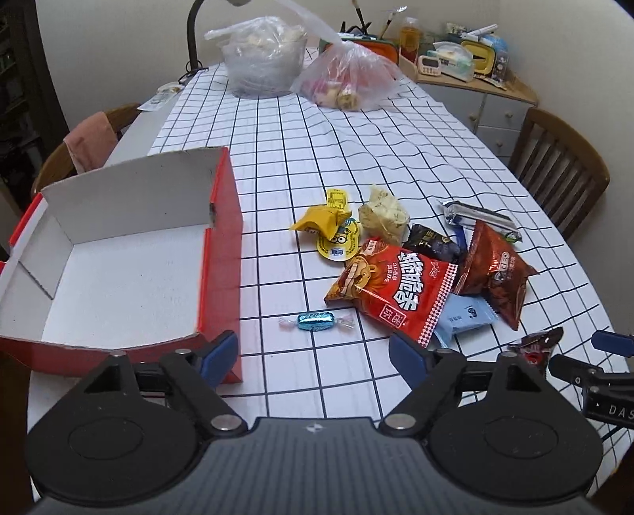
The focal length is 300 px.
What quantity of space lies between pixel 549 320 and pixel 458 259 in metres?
0.149

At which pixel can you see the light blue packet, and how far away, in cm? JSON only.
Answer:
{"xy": [464, 321], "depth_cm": 25.0}

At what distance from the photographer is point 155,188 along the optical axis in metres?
0.309

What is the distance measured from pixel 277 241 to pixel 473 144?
0.465 m

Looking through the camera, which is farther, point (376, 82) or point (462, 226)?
point (376, 82)

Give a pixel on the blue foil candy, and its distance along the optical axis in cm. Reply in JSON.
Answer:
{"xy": [315, 321], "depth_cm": 26.8}

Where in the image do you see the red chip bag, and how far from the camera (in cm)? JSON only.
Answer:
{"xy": [396, 293], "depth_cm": 26.0}

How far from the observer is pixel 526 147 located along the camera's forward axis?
2.913 feet

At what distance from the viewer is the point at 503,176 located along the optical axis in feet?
1.461

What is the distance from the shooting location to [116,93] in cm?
78.7

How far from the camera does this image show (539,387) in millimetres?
62

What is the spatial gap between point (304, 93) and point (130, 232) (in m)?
0.487

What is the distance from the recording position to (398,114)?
575 mm

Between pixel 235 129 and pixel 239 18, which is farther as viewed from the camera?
pixel 239 18

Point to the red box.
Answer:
[220, 254]

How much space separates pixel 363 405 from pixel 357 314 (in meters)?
0.090

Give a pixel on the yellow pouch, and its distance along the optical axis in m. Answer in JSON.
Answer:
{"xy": [323, 220], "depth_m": 0.314}

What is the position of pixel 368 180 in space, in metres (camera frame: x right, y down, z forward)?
(0.081, -0.121, 0.417)

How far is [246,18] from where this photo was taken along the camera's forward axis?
72.3 cm

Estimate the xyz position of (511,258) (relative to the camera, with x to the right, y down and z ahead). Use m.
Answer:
(0.206, -0.006, 0.258)

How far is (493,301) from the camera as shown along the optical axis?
10.73 inches

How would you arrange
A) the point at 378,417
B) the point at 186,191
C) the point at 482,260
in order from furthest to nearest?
the point at 186,191 > the point at 482,260 > the point at 378,417
